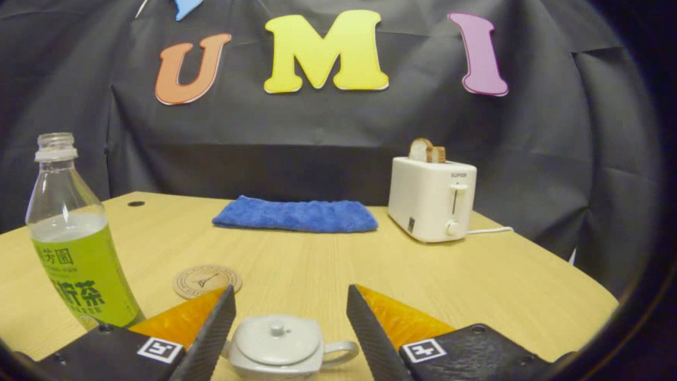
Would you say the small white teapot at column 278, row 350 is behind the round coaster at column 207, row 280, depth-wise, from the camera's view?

no

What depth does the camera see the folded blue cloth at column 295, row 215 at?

about 519 millimeters

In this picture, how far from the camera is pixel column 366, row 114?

about 607 millimeters

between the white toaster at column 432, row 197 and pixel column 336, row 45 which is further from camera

pixel column 336, row 45

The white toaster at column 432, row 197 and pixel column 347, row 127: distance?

about 319 millimeters

